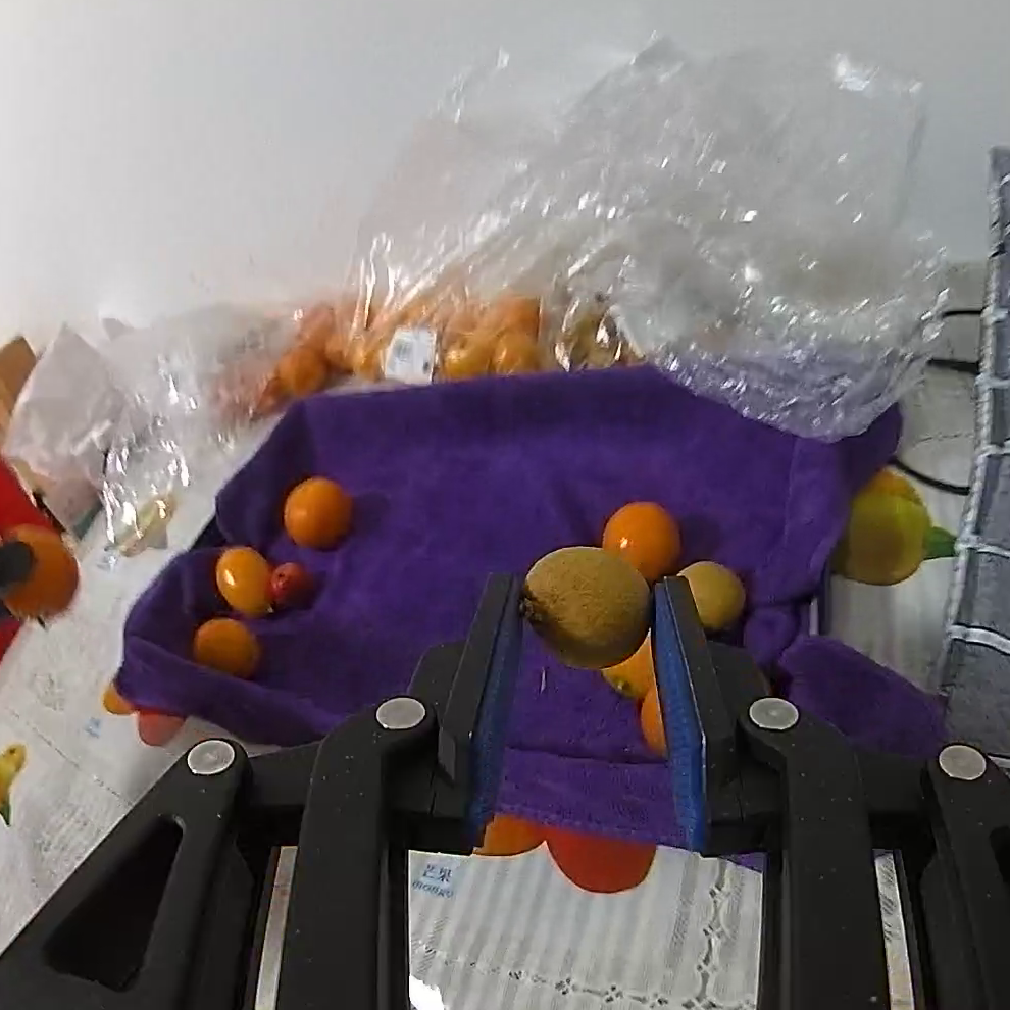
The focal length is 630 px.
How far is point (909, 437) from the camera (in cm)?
27.9
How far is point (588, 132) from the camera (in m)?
0.382
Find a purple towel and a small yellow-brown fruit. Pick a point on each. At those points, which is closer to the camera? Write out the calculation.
Purple towel: pixel (469, 478), depth ≈ 34.1 cm
Small yellow-brown fruit: pixel (583, 594), depth ≈ 11.7 cm
Comparison: 11.7 < 34.1
Closer: small yellow-brown fruit
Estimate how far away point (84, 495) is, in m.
0.657
